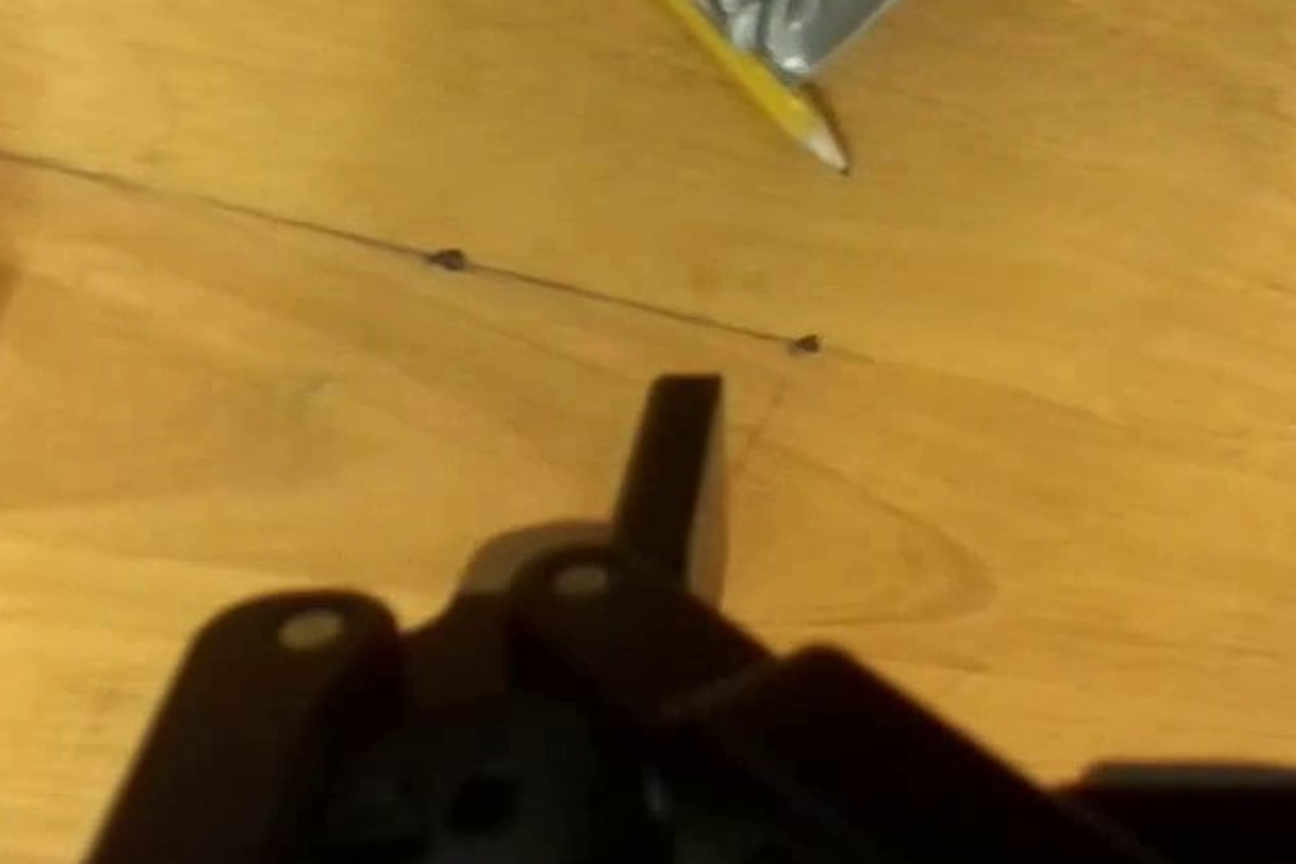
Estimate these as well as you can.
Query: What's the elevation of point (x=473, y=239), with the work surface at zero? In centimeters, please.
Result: 0
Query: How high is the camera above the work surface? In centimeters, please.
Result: 22
